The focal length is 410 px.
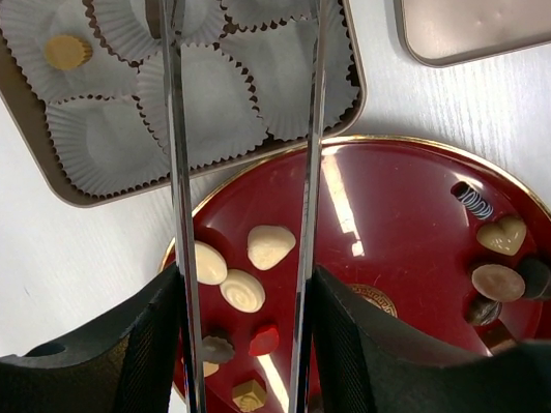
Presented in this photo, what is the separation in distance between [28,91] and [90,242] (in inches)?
4.69

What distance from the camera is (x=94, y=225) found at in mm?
299

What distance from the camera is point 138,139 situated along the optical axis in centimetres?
27.1

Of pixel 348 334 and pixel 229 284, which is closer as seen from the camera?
pixel 348 334

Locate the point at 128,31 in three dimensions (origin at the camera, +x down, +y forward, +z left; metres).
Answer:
(-0.102, 0.235, 0.086)

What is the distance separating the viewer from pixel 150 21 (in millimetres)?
227

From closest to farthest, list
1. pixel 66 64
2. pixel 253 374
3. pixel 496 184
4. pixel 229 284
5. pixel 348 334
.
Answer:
pixel 348 334, pixel 66 64, pixel 496 184, pixel 229 284, pixel 253 374

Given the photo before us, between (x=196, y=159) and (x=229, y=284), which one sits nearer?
(x=196, y=159)

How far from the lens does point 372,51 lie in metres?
0.249

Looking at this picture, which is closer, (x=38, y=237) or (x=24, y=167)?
(x=24, y=167)

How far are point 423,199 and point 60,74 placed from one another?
24.7 cm

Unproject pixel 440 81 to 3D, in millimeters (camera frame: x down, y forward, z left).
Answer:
(-76, 254, -100)

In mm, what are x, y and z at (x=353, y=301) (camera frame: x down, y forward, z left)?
(25, 105, -20)

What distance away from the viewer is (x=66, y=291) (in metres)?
0.322

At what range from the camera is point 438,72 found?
252 mm

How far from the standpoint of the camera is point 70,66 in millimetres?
241

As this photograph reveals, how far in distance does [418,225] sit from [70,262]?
264 millimetres

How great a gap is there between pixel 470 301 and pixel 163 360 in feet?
0.887

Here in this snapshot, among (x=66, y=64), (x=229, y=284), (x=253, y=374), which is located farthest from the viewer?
(x=253, y=374)

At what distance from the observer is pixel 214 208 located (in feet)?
0.926

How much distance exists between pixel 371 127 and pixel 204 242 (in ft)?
0.456

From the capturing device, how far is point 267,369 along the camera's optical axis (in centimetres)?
33.9
